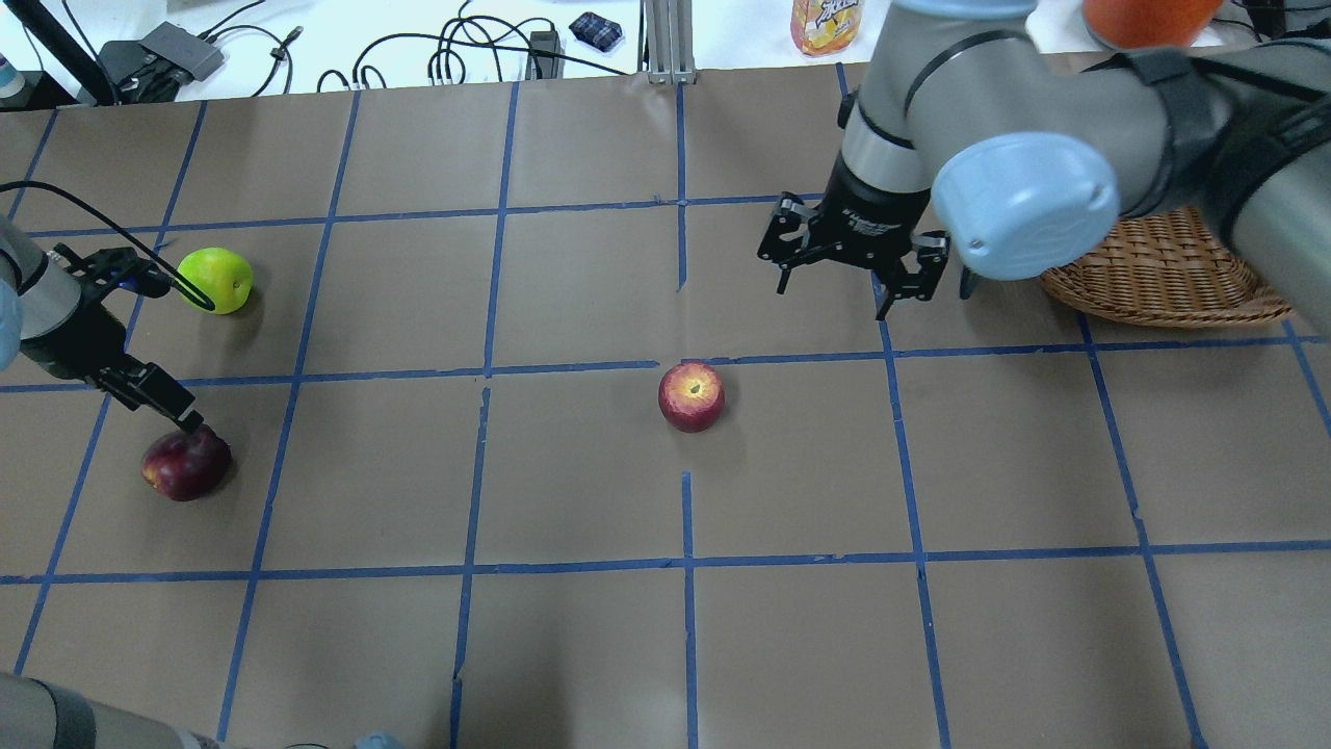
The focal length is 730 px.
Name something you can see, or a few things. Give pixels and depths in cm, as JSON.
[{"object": "black usb hub", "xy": [154, 68], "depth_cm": 122.9}, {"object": "black cable bundle", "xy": [491, 34], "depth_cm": 121.9}, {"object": "orange juice bottle", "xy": [817, 27], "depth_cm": 114.3}, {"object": "black power adapter", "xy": [537, 67], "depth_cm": 116.1}, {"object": "dark blue pouch", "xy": [604, 34], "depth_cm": 120.4}, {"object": "aluminium frame post", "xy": [669, 23], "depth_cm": 97.2}]
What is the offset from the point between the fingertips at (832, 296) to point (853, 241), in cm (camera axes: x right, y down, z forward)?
-1.1, -2.9, -12.0
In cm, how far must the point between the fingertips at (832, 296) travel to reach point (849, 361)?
21.9
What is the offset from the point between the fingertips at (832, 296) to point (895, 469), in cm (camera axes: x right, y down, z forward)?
10.5, 17.8, 14.9
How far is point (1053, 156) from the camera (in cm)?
33.8
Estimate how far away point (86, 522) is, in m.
0.84
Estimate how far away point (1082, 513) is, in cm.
78.4
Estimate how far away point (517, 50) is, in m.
1.22
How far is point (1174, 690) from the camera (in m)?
0.71
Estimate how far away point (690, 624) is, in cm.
76.0
